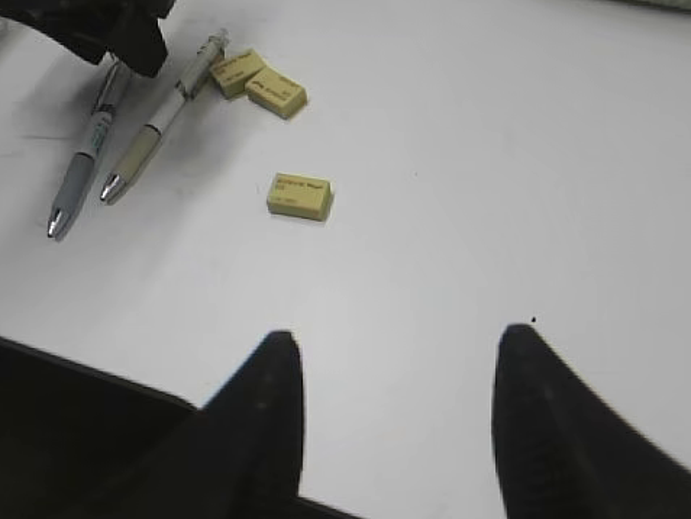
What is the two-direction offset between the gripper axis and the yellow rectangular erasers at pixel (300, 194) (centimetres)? 4.9 cm left; 6.2 cm down
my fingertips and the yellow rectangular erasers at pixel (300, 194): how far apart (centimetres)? 26.5 cm
